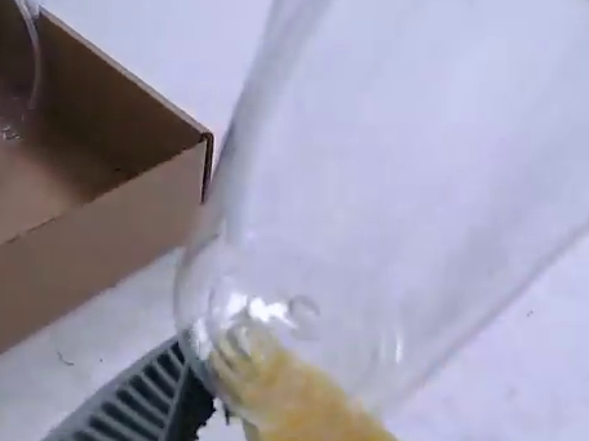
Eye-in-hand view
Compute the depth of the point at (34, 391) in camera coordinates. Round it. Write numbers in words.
twenty-one centimetres
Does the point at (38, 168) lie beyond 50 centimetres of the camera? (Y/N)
N
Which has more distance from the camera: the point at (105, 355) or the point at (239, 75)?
the point at (239, 75)
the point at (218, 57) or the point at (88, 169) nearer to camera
the point at (88, 169)
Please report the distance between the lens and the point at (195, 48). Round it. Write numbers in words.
forty-six centimetres
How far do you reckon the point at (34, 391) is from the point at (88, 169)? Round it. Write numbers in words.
fourteen centimetres
